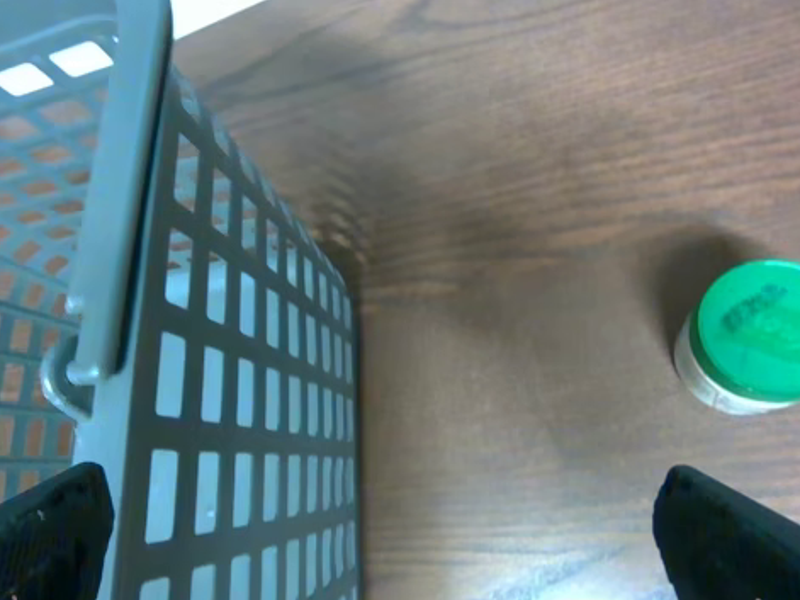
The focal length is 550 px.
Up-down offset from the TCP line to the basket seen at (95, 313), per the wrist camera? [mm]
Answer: 12 millimetres up.
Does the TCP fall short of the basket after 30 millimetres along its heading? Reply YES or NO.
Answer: YES.
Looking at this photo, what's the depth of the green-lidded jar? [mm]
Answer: Approx. 251 millimetres.
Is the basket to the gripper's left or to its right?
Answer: Left.
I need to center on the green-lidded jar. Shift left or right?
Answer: Right.
